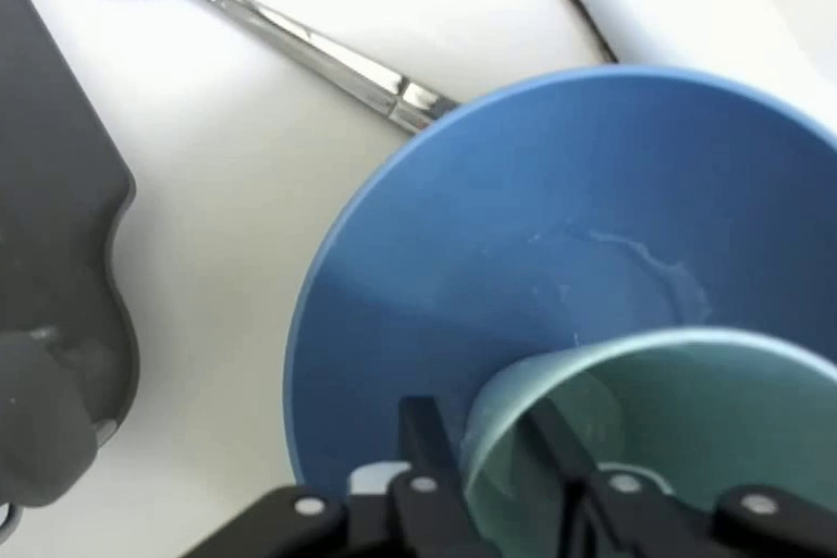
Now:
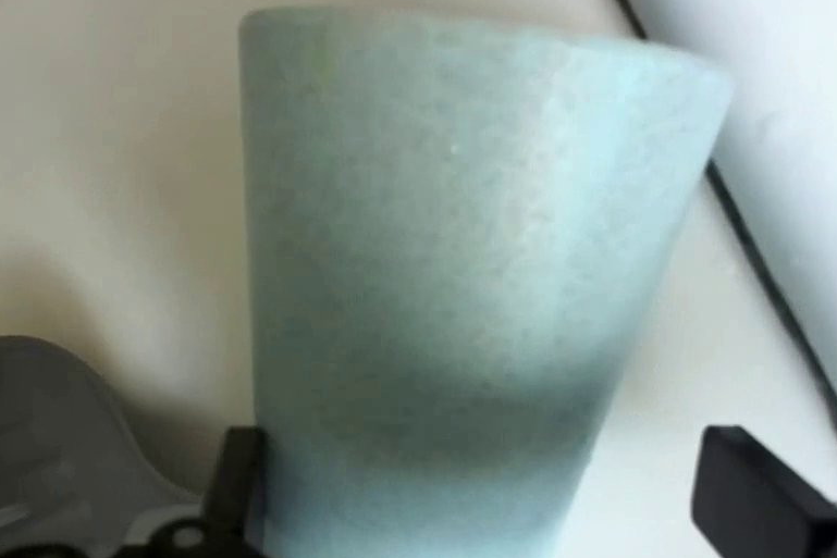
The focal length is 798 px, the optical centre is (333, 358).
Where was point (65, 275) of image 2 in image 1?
out of view
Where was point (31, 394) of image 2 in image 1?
out of view
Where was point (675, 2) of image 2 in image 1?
out of view
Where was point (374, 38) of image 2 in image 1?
out of view
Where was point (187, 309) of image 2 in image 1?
out of view
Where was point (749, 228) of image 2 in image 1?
out of view
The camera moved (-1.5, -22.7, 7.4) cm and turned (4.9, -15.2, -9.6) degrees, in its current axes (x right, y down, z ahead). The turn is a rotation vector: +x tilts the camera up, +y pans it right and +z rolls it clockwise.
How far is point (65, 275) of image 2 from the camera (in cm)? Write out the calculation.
In image 1: out of view, so can't triangulate
Depth ≈ 24.3 cm
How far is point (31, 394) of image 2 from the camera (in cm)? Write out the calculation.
In image 1: out of view, so can't triangulate
Depth ≈ 21.8 cm
